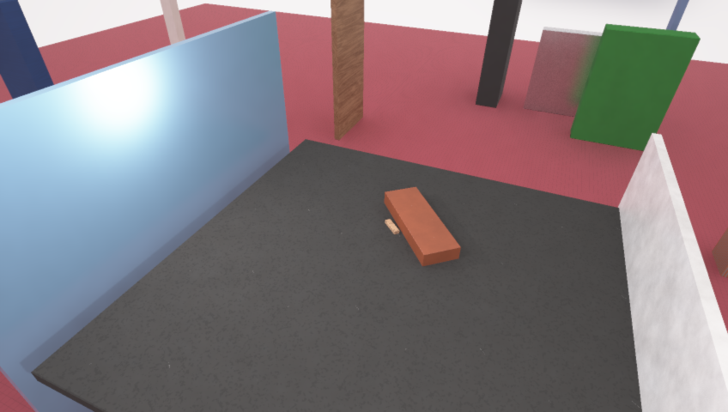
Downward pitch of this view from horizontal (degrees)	36
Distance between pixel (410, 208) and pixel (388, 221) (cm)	6.6
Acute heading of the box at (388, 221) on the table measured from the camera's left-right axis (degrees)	66
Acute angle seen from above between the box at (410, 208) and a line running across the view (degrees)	73
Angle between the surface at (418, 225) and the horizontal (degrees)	0
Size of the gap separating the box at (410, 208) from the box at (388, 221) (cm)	0.8
